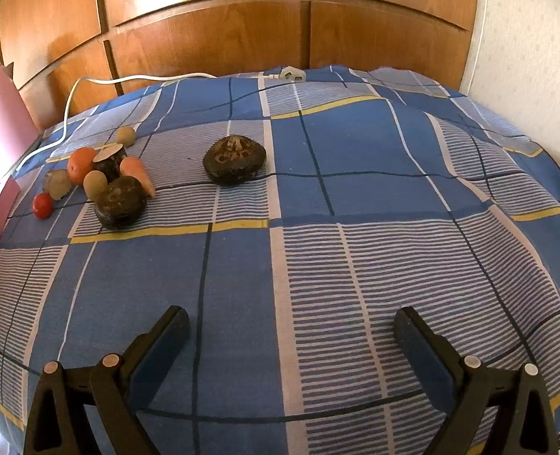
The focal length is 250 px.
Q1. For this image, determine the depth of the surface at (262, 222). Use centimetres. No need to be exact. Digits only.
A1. 15

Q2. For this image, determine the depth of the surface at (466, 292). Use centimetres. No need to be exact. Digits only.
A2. 11

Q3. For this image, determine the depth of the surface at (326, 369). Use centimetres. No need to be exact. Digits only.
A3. 9

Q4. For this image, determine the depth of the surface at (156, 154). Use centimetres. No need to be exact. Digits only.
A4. 22

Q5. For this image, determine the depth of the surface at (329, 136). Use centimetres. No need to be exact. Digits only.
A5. 22

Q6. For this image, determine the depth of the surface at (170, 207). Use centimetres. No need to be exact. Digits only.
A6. 17

